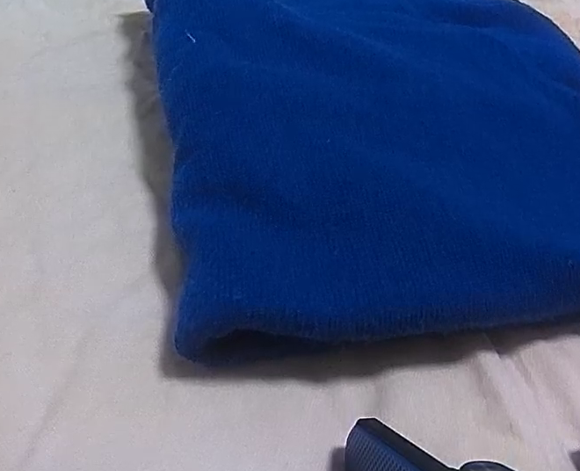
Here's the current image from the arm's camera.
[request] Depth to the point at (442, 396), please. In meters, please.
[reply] 0.172 m
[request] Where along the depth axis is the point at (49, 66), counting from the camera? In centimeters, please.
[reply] 31.0 cm
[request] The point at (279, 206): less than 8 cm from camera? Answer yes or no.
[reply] no
